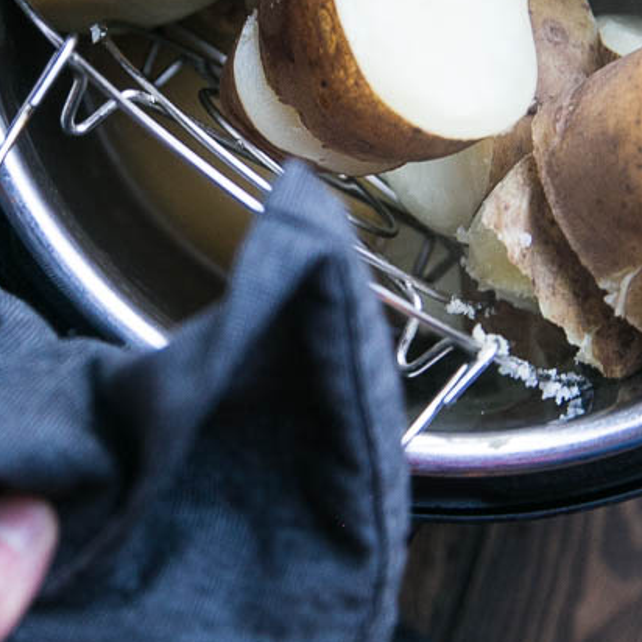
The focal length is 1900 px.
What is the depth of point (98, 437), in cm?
35.7
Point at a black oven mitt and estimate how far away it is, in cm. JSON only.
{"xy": [153, 508], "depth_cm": 37.4}
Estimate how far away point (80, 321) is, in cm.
42.6
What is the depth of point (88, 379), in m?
0.363
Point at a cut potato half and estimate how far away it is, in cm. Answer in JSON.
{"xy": [399, 21], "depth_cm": 42.1}
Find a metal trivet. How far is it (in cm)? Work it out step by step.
Location: (259, 175)
Edges: (28, 100), (583, 380)
Span in the image = sqrt((583 - 28)^2 + (380 - 100)^2) = 622 px
Physical span ≈ 14.7 cm
Depth = focal length * physical span / span in the image = 1900 * 14.7 / 622 = 44.9 cm
